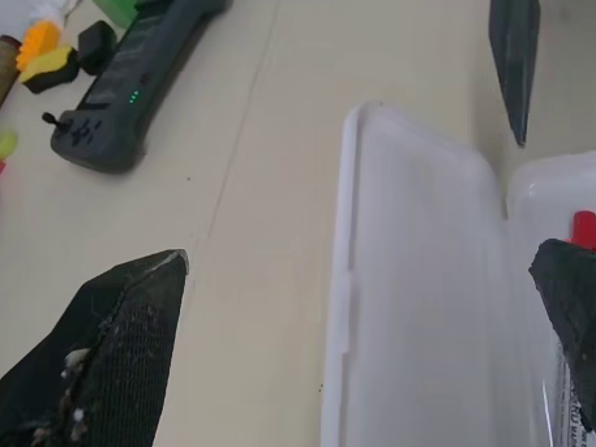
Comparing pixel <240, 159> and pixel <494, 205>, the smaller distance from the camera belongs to pixel <494, 205>.
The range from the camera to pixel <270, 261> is 317 millimetres.
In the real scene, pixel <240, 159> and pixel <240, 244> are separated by 71 millimetres, point to point.
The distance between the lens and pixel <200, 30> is 494 millimetres.
